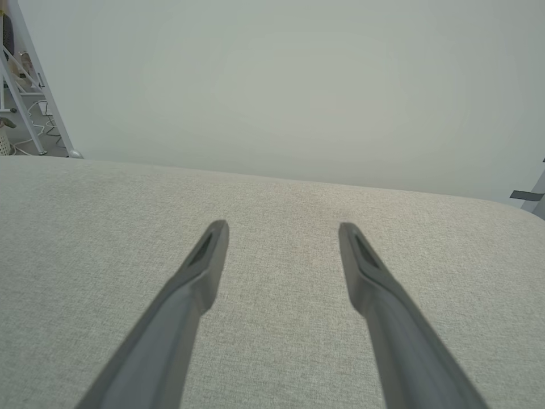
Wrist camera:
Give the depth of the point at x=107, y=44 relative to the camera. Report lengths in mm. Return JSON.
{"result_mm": 599}
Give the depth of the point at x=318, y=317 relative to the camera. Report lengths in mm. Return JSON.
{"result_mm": 248}
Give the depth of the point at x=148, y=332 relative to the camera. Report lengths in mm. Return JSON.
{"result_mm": 63}
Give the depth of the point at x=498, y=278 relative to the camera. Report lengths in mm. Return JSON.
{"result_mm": 295}
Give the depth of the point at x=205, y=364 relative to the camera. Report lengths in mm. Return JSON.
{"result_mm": 214}
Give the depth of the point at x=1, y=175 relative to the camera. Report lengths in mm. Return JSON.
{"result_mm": 445}
